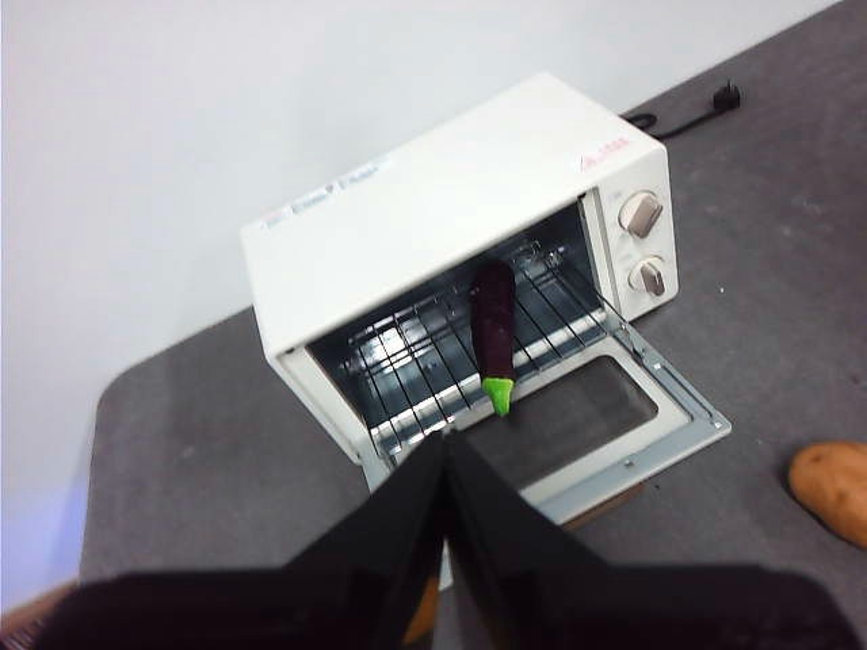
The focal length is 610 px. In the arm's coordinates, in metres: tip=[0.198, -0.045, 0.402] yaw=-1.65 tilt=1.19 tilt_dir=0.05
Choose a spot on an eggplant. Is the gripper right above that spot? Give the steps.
Eggplant: pixel (493, 314)
Where the gripper would land: below the image
Offset right in the image ≈ -0.043 m
Offset up in the image ≈ 0.338 m
Image right, in the arm's axes = (cos(yaw), sin(yaw)) = (cos(-1.65), sin(-1.65)) = (-0.079, -0.997)
Image up, in the arm's axes = (-sin(yaw), cos(yaw)) = (0.997, -0.079)
Move = offset right × image right + offset up × image up = -0.043 × (-0.079, -0.997) + 0.338 × (0.997, -0.079) = (0.340, 0.016) m
Goal = tip + move = (0.198, -0.045) + (0.340, 0.016) = (0.538, -0.029) m
Distance to move = √(0.340² + 0.016²) = 0.340 m
Lined up (within 0.02 m)? 0.340 ≥ 0.02, so no
